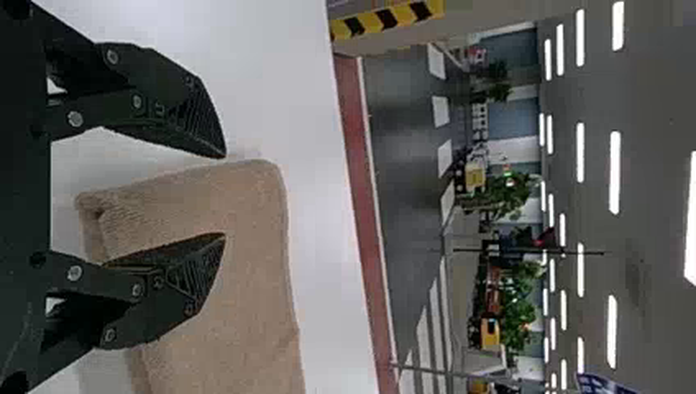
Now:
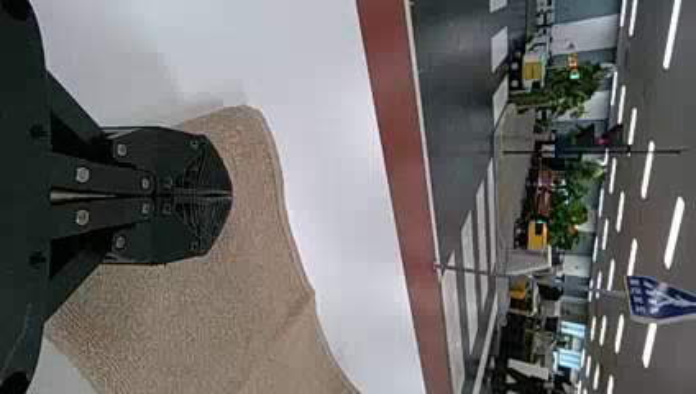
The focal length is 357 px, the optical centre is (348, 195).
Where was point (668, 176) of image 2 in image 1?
[599, 276]
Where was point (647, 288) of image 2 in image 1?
[596, 386]
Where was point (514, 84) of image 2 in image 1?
[459, 188]
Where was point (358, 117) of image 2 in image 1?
[341, 211]
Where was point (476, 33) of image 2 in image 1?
[425, 143]
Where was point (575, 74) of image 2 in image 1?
[510, 182]
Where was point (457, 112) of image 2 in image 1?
[410, 211]
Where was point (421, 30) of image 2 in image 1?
[378, 138]
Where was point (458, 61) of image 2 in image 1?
[410, 166]
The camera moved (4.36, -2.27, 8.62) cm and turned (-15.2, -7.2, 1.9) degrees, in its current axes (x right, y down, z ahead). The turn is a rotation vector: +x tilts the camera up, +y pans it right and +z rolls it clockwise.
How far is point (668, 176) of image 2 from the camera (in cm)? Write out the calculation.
Match in image 1: (599, 276)
Lens distortion: small
Corrected for the turn = (599, 276) rotated by (15.2, 7.2, -1.9) degrees = (667, 173)
Disparity in y = 173 - 176 = -3 px, too small to triangulate
Depth ≈ 588.0 cm
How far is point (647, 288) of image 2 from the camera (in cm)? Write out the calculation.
Match in image 1: (596, 386)
Lens distortion: small
Corrected for the turn = (596, 386) rotated by (15.2, 7.2, -1.9) degrees = (644, 281)
Disparity in y = 281 - 288 = -7 px, too small to triangulate
Depth ≈ 270.4 cm
